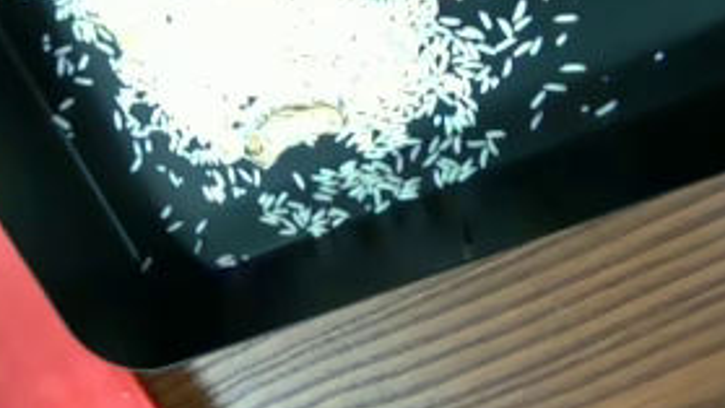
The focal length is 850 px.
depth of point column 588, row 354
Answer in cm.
Approximately 29.6 cm

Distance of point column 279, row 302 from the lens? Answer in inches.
Approximately 11.0 in

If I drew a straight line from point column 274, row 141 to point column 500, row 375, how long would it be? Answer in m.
Approximately 0.117 m

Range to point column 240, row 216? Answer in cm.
Approximately 28.8 cm

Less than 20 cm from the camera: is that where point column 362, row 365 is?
No

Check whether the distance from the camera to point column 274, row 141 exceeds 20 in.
No

